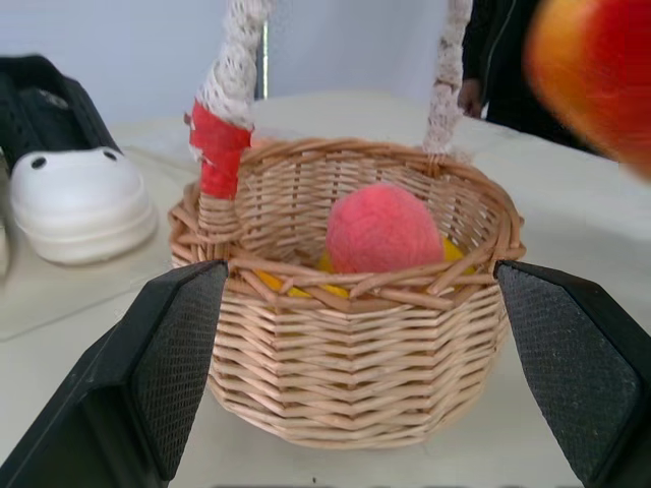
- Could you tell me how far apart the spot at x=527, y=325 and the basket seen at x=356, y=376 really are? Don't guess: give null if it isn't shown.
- 9.4cm
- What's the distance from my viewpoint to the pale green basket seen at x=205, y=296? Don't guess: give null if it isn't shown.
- null
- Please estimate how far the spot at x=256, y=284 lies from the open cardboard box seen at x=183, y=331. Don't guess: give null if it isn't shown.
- null
